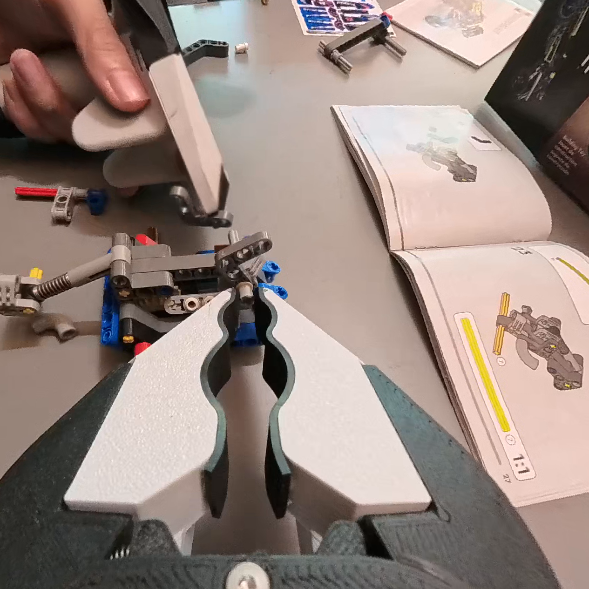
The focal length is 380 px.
What's the depth of the dark grey angled beam at (187, 208) in this frame? Use a full sentence. The dark grey angled beam at (187, 208) appears at a camera distance of 16 cm.
which of the blue-and-grey brick assembly at (148, 280) and the surface at (509, 394) does the camera see from farther away
Use a full sentence. In terms of distance to the camera, between the blue-and-grey brick assembly at (148, 280) and the surface at (509, 394) the larger belongs to the surface at (509, 394).
Depth to the surface at (463, 112), please. Use a full sentence. Measured from the camera, the surface at (463, 112) is 32 cm away.
Does the surface at (258, 278) fall at a range of less than 13 cm from the camera? No.
How far from the blue-and-grey brick assembly at (148, 280) is the dark grey angled beam at (187, 208)? Use a full sentence. The straight-line distance between the dark grey angled beam at (187, 208) and the blue-and-grey brick assembly at (148, 280) is 4 cm.
